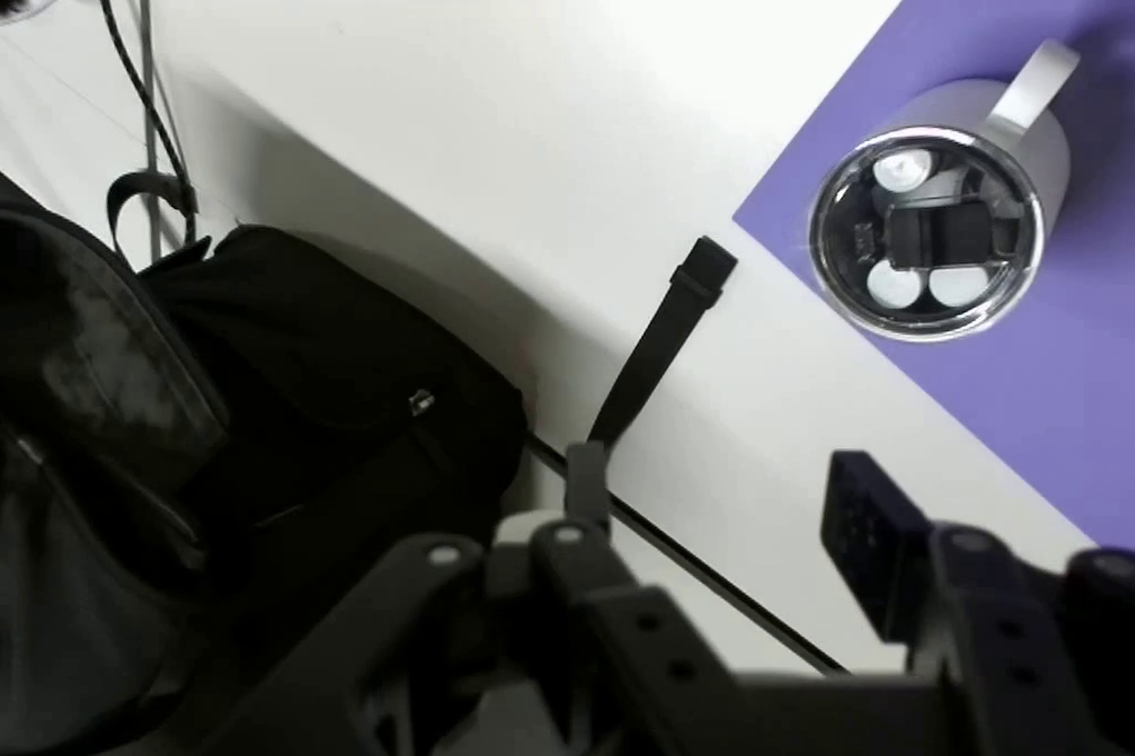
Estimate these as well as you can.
Operator: Pushing the cup rightward: does that bring it nearer the image centre?
(A) yes
(B) no
Robot: B
Operator: Would you be wrong to say the cup is in neither the centre nor the right of the picture?
(A) no
(B) yes
Robot: B
Operator: Which way, right or left, should you tell someone standing behind the camera and facing the same way to turn so the handle is straight ahead?
(A) right
(B) left
Robot: A
Operator: If you counted objects on each side of the photo's vertical midline, which side's count, right or left, would leave out the handle?
(A) right
(B) left
Robot: B
